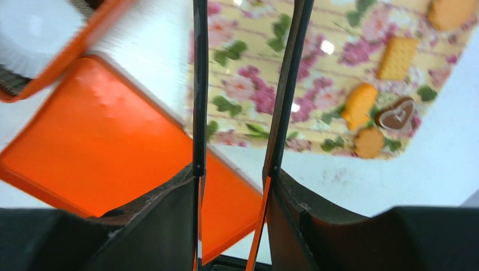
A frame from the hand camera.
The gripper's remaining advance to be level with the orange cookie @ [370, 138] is 11.8 cm.
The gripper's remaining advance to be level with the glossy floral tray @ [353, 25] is 17.0 cm.
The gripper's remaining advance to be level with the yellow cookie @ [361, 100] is 12.7 cm.
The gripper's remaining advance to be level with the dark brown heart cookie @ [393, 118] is 13.2 cm.
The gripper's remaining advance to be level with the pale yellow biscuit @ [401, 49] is 15.9 cm.
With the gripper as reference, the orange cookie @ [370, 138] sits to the right.
